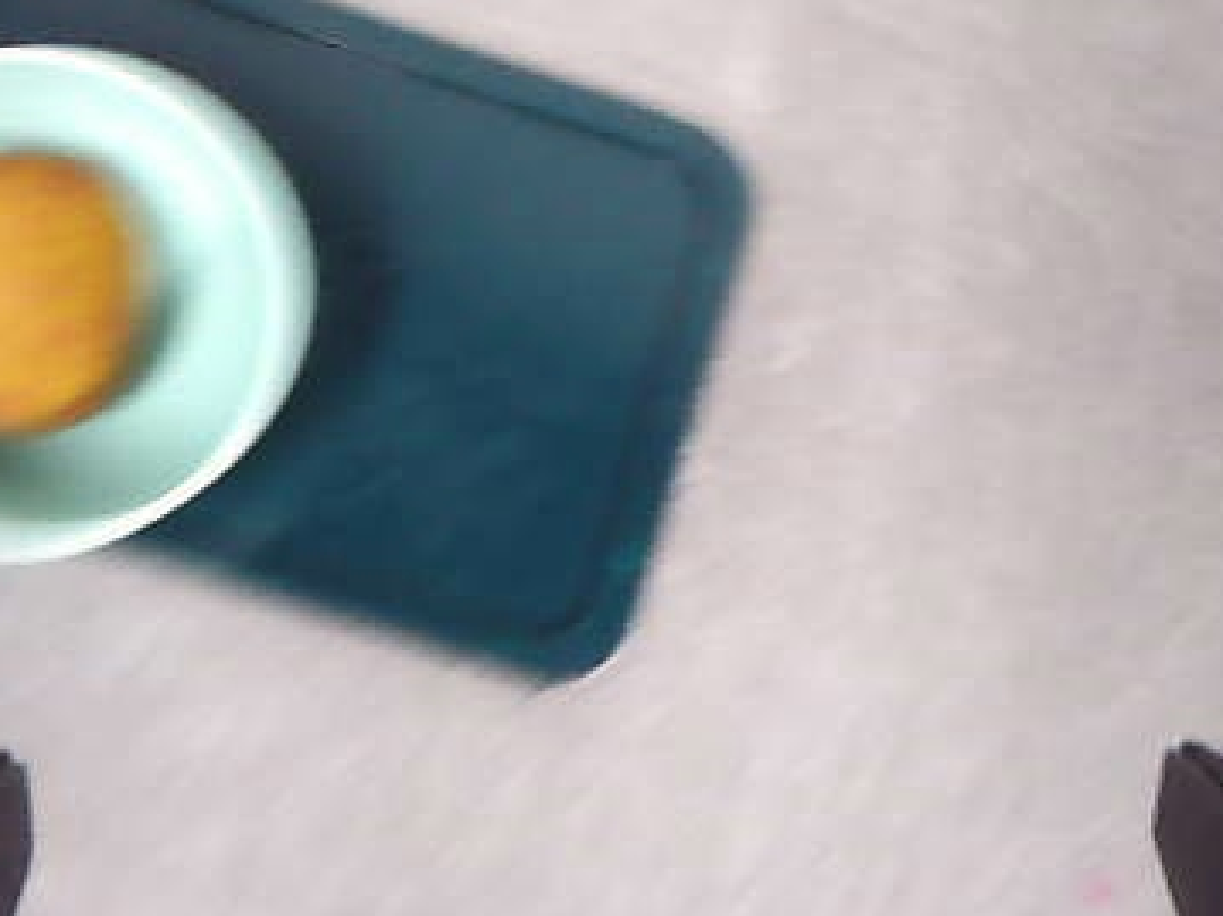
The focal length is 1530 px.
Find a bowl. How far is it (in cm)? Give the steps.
Location: (219, 332)
Edge pixels: (17, 49), (17, 560)
Apparent span = 560 - 49 = 511 px
Real span ~ 11.9 cm
Depth = focal length * real span / apparent span = 1530 * 11.9 / 511 = 35.6 cm
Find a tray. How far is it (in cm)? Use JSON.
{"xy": [502, 369], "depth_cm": 41.5}
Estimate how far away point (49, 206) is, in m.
0.361
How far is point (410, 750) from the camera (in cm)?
40.0
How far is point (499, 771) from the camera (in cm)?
40.1
